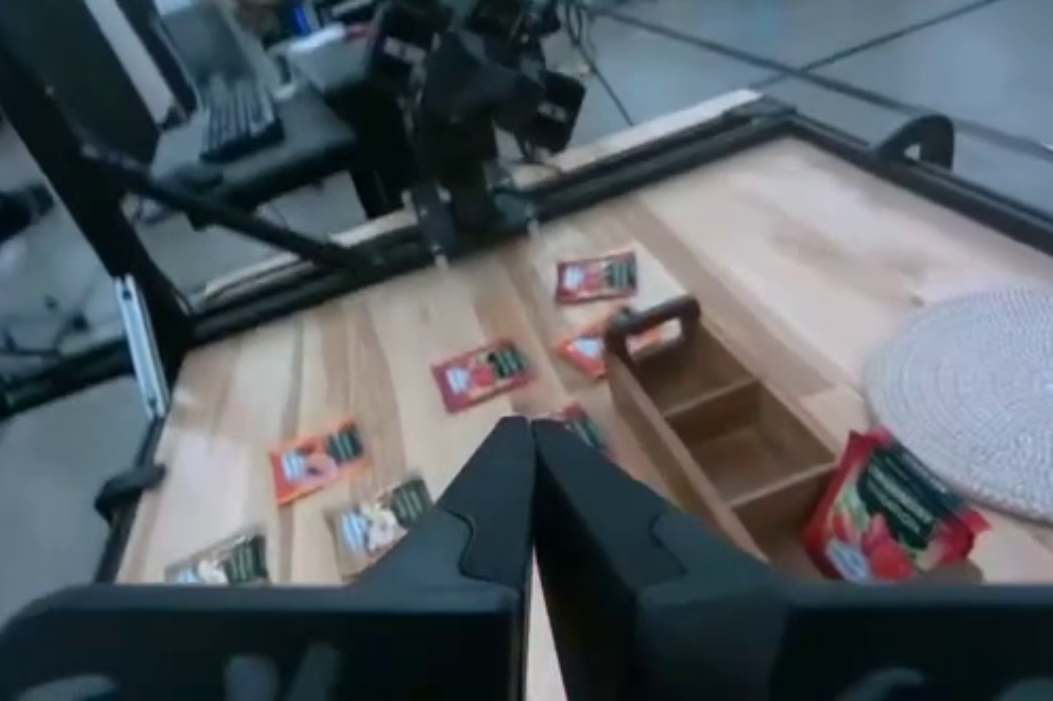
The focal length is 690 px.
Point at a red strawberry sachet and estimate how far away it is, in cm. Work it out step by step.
Pixel: (892, 527)
Edges: (831, 483), (934, 568)
Size in the image = sqrt((934 - 831)^2 + (568 - 483)^2) = 134 px
Actual size ≈ 5.8 cm
Distance from the camera = focal length * actual size / size in the image = 690 * 5.8 / 134 = 29.9 cm
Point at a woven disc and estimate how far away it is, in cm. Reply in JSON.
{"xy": [1005, 374], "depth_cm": 41.2}
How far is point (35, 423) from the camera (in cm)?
263.8
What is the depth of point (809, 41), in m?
3.410
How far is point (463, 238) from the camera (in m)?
0.750
